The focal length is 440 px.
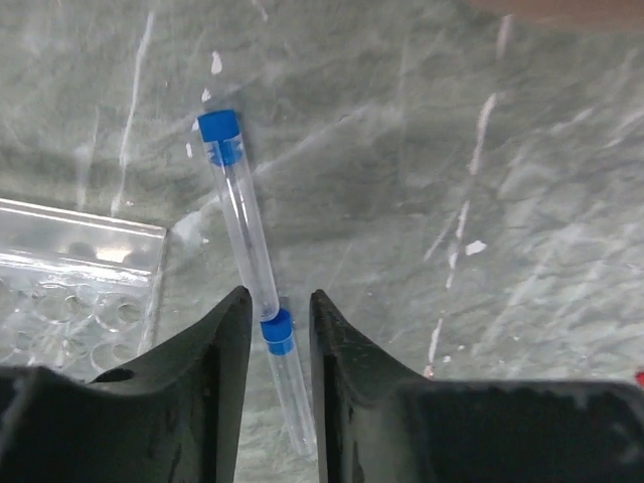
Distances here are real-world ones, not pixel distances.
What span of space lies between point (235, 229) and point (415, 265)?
0.078 m

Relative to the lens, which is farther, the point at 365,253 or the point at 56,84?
the point at 365,253

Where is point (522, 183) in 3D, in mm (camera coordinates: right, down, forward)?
(83, -24, 183)

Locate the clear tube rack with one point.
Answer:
(13, 293)

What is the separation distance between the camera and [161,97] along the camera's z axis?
0.143 metres

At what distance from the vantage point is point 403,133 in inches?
6.48

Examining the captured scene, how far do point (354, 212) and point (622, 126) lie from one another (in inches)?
4.51

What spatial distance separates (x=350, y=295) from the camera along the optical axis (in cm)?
19.0

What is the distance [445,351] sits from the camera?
0.213 meters

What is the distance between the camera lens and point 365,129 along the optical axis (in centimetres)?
16.1

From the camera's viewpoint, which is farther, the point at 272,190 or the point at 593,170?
the point at 593,170

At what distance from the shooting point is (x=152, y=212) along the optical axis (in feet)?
0.518

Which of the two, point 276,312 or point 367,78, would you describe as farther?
point 276,312

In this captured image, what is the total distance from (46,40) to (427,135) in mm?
132

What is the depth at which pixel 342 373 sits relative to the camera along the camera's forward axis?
0.076 m

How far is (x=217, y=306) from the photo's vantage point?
118mm

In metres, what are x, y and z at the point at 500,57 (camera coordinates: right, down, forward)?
(0.064, -0.066, 0.160)
